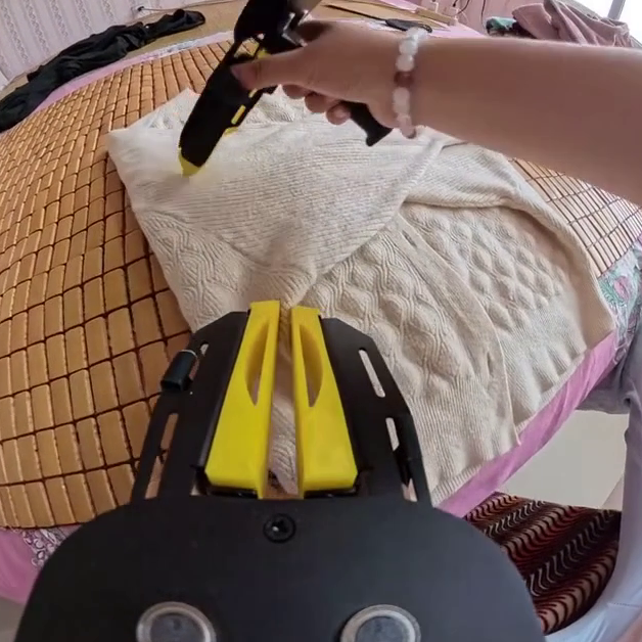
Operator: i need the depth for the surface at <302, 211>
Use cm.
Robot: 24.9 centimetres
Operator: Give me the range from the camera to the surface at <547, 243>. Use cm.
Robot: 28.3 centimetres
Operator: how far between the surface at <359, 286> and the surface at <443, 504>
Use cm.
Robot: 19.2 centimetres
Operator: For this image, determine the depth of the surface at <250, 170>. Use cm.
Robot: 26.7 centimetres
